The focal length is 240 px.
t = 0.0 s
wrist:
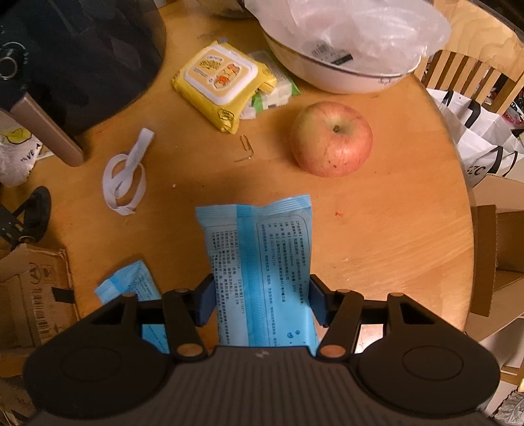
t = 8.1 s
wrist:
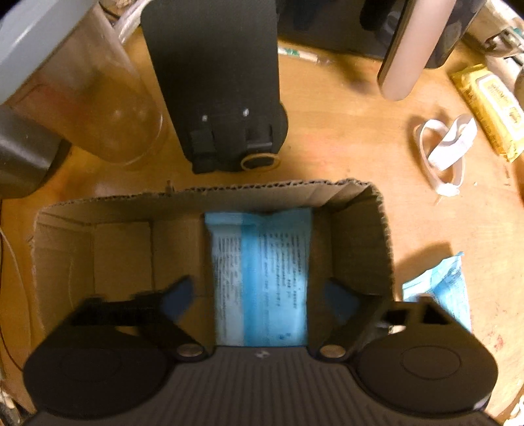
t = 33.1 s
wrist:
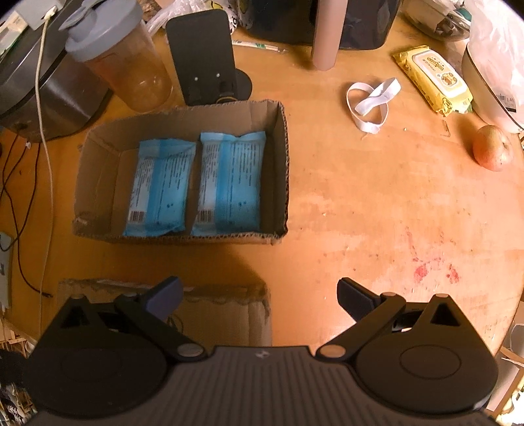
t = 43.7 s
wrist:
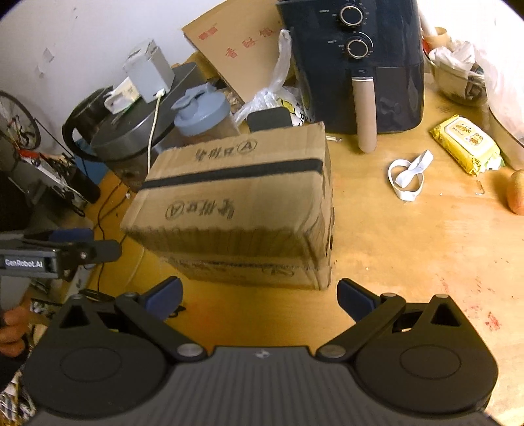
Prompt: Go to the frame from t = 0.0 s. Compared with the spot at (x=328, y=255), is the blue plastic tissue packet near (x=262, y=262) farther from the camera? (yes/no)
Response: no

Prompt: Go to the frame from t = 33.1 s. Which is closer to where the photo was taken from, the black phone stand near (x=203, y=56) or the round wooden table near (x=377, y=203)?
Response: The black phone stand is nearer.

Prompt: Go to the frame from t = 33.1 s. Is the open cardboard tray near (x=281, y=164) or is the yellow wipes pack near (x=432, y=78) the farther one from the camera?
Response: It's the yellow wipes pack.

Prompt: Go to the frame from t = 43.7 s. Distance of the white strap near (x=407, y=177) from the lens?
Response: I'd estimate 32.3 cm.

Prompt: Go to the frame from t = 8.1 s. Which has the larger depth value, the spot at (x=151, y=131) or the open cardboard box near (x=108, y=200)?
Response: The spot at (x=151, y=131).

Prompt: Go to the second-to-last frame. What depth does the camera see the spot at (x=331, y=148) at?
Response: Approximately 28.3 cm.

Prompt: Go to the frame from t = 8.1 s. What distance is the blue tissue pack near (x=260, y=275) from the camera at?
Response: It's roughly 15.8 cm from the lens.

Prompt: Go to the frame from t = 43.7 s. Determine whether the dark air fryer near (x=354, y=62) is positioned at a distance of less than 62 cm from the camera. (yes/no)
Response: yes

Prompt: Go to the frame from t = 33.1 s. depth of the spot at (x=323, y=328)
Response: The spot at (x=323, y=328) sits about 25.4 cm away.

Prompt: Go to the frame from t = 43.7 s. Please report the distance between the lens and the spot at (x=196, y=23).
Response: Close to 48.0 cm.

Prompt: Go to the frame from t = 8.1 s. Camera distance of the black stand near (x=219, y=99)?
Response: Roughly 12.3 cm.

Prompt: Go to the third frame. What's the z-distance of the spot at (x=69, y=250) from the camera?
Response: That's 27.9 cm.

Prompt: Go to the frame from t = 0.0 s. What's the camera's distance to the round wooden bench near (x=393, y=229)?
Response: That's 23.7 cm.

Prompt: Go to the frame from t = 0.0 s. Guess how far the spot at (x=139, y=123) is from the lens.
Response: Depth: 27.9 cm.

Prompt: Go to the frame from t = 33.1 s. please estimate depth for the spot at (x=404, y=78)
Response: It's roughly 29.6 cm from the lens.

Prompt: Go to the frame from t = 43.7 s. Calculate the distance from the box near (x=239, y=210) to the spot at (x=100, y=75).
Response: roughly 130.0 cm

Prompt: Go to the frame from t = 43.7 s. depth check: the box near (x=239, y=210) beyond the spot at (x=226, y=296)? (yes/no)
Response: no

